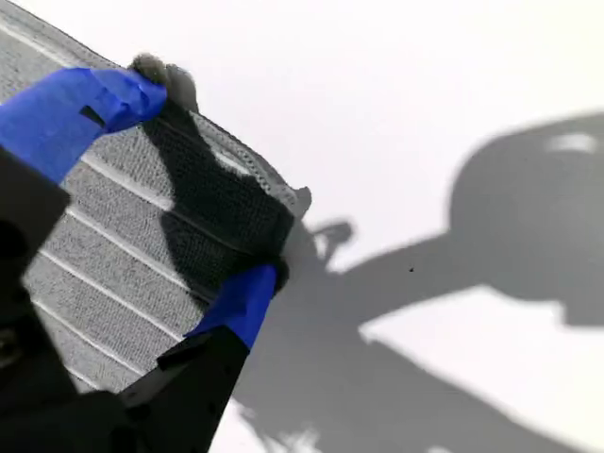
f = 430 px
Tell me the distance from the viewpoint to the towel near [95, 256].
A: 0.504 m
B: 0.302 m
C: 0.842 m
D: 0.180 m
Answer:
D
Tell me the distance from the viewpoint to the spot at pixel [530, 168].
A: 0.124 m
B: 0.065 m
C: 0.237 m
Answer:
A
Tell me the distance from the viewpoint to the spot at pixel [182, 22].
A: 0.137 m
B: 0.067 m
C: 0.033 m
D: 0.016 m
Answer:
A
